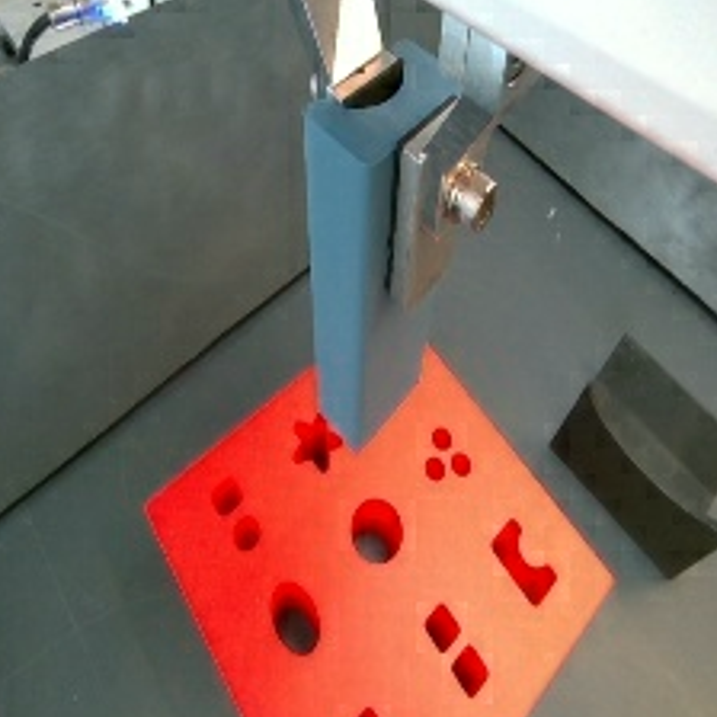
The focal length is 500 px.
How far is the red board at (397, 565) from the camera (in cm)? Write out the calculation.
Physical size ≈ 22.8 cm
Opposite edges: (234, 694), (524, 467)
Size in pixels = sqrt((524 - 234)^2 + (694 - 467)^2) = 368 px
Depth = focal length * physical size / size in pixels = 500 * 22.8 / 368 = 31.0 cm
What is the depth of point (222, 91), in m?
0.433
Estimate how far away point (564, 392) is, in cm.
46.5
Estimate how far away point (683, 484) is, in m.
0.425
